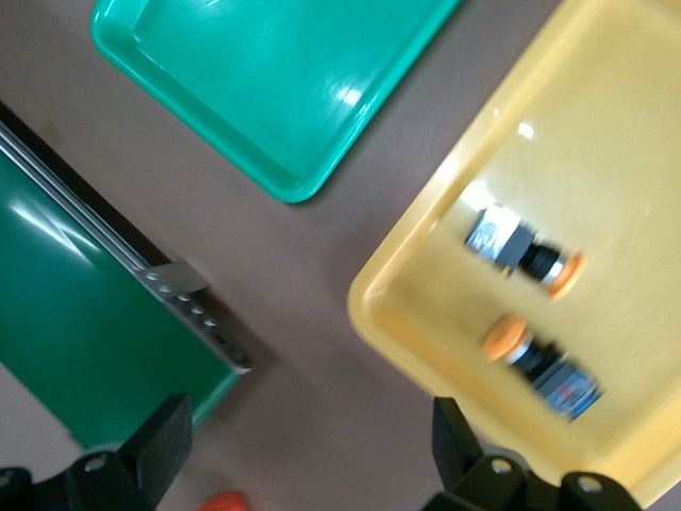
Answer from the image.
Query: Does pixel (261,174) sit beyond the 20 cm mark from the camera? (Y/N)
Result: Y
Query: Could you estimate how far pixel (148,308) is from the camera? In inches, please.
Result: That's 12.5 in.
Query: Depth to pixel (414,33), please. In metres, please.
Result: It's 0.305 m away.
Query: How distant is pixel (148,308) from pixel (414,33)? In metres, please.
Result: Close to 0.290 m.
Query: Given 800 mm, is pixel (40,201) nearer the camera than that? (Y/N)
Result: Y
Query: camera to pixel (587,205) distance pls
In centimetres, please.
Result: I'd say 30.2 cm.
